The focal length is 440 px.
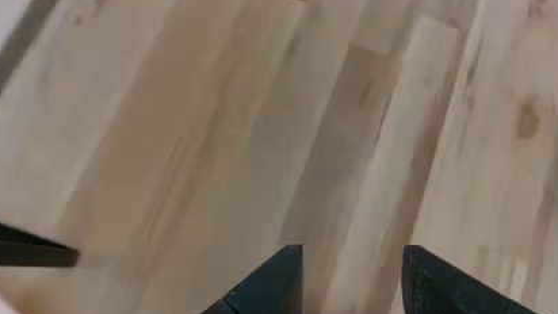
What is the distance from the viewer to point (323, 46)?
1.126 ft

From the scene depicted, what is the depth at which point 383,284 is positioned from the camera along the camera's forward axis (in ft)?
0.950

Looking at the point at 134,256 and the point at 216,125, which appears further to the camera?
the point at 216,125

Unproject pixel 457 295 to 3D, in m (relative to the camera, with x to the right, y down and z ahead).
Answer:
(0.031, 0.024, 0.072)

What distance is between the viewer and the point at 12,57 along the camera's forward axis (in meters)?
0.171

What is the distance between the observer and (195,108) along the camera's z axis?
0.322 metres

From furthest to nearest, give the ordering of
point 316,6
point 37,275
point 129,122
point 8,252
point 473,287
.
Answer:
point 316,6 → point 129,122 → point 37,275 → point 8,252 → point 473,287

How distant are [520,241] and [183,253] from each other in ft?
0.788

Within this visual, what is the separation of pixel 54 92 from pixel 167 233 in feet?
0.417

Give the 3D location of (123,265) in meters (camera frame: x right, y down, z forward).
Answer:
(-0.099, 0.070, 0.286)

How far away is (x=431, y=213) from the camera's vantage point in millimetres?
307

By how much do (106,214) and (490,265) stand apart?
267 millimetres

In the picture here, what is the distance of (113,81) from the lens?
12.77 inches

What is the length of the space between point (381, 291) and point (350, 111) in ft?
0.435

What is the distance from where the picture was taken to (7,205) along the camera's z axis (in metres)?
0.294

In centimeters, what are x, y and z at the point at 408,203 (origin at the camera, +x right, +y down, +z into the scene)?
(9.3, 3.4, 30.8)

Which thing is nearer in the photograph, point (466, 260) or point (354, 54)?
point (466, 260)

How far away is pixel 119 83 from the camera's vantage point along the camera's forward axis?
32.5 cm

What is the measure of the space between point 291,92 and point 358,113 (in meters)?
0.052

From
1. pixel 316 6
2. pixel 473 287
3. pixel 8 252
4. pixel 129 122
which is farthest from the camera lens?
pixel 316 6

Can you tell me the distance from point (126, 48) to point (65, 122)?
0.224ft

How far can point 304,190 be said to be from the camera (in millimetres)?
307
